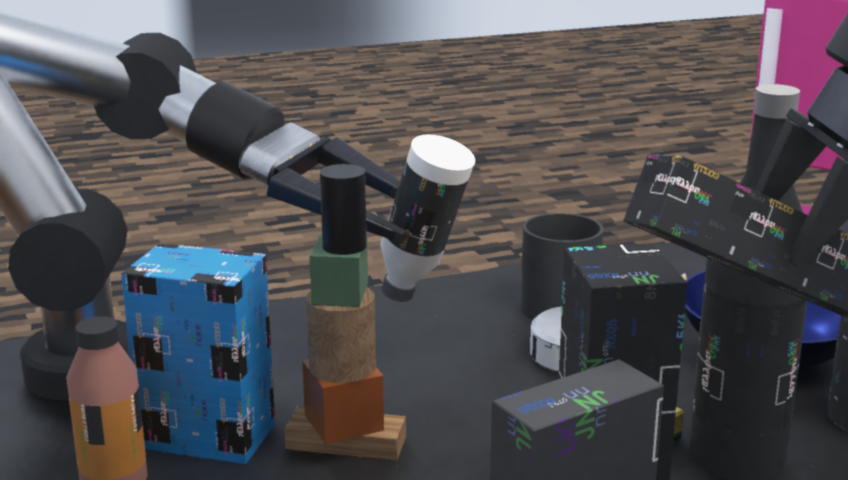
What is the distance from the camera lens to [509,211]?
11.531ft

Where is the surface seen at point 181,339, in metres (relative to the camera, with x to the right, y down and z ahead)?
(-0.187, 0.077, 0.913)

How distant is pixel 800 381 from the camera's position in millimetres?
1068

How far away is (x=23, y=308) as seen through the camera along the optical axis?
2.887 m

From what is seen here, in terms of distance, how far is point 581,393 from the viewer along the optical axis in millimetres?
677

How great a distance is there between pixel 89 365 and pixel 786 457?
0.541m

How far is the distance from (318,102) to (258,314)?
149.07 inches

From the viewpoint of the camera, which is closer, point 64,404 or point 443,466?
point 443,466

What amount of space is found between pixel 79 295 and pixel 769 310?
56.0cm

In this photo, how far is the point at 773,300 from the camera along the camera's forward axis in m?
0.862

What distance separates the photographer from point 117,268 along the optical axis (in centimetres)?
311.7

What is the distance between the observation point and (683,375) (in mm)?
1079

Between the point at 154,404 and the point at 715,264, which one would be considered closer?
the point at 715,264

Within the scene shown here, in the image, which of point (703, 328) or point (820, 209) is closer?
point (820, 209)

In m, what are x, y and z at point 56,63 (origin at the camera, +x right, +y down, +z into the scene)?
(-0.313, -0.150, 1.009)

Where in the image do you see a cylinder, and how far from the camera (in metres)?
[342,340], 0.906 metres

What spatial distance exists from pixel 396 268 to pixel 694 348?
1.010ft

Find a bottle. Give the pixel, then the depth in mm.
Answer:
[748,341], 876 mm

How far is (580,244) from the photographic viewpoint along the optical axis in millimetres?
1145
